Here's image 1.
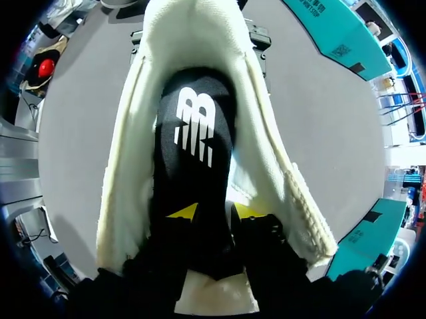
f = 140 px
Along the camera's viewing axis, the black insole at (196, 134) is 0.10 m out.
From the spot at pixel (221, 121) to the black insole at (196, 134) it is 0.02 m.
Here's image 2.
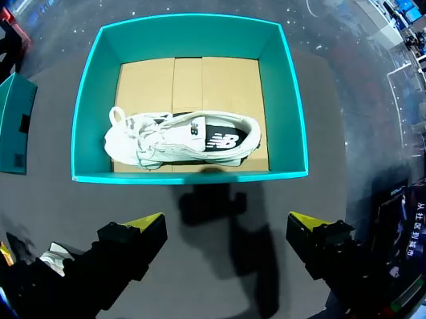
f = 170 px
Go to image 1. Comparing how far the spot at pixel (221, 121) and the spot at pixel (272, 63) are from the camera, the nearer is the spot at pixel (221, 121).
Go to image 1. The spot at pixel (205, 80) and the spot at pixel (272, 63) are 0.13 m apart.
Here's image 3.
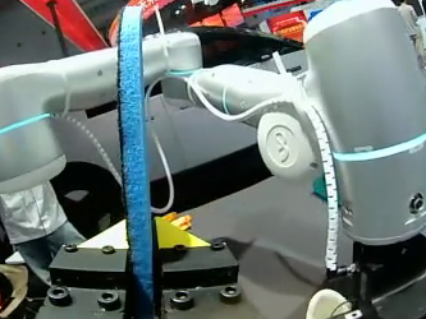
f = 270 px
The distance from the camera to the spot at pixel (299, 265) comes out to 0.55 m.
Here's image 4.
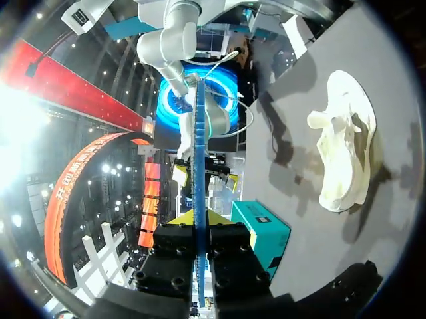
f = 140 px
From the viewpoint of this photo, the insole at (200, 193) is 0.09 m away.
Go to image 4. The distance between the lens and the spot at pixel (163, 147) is 2.24 m.
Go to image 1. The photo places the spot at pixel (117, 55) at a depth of 0.13 m.
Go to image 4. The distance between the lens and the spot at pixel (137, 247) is 6.18 m.
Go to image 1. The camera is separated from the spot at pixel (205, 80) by 0.10 m.
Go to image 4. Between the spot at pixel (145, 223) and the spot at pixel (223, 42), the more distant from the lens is the spot at pixel (145, 223).
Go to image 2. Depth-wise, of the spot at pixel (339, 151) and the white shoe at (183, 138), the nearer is the white shoe at (183, 138).
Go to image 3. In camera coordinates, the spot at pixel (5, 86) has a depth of 0.28 m.
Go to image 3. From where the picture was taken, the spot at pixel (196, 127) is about 2.62 m away.
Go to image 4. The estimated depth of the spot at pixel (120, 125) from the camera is 4.56 m.
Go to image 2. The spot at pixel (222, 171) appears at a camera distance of 0.35 m.
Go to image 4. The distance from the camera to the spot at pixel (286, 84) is 0.46 m.
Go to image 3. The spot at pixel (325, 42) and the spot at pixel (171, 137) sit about 2.47 m from each other.
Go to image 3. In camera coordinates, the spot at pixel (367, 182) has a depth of 0.18 m.
